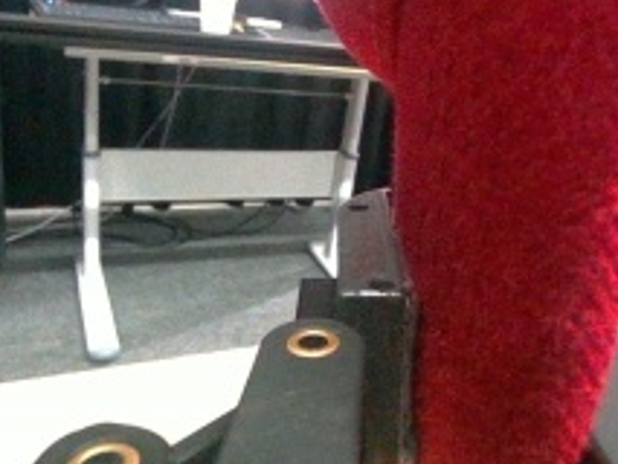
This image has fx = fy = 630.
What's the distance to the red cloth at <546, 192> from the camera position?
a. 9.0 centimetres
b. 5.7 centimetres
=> b. 5.7 centimetres
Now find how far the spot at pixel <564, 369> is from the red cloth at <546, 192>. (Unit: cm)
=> 1.8 centimetres
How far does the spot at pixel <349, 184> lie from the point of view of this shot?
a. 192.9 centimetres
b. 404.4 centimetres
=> a. 192.9 centimetres
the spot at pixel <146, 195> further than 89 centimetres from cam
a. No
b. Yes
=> b. Yes
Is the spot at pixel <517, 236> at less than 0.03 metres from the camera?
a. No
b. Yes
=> a. No
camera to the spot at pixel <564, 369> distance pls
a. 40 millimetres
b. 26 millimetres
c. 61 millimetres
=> c. 61 millimetres
